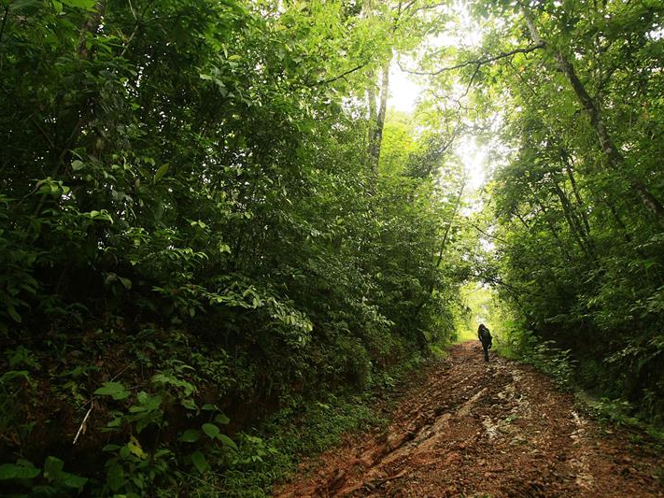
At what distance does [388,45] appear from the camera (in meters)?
8.99

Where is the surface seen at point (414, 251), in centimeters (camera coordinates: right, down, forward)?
(275, 9, 1129)

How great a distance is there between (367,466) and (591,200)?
21.2 feet

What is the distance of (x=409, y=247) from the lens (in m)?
11.0

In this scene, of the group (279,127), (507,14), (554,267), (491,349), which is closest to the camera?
(279,127)

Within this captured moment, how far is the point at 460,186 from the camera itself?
1428 cm

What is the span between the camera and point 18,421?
9.43 ft

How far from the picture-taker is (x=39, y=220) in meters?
2.88

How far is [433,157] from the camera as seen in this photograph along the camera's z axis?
14161mm

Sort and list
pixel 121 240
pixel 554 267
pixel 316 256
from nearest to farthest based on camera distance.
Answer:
1. pixel 121 240
2. pixel 316 256
3. pixel 554 267

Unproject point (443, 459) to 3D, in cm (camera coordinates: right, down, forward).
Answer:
(154, 290, 466)

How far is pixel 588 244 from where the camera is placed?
27.5ft

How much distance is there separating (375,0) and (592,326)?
45.7 feet

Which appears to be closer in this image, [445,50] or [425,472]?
[425,472]

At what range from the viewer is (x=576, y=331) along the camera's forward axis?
9025mm

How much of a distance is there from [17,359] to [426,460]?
15.9ft

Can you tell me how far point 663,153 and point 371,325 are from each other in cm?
632

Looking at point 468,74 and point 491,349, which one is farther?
point 491,349

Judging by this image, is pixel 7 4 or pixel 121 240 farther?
pixel 121 240

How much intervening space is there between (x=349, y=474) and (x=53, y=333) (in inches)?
159

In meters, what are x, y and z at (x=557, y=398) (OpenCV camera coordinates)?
(4.58, 3.04, 6.80)

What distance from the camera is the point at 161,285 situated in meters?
4.60

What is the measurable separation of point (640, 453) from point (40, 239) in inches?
294
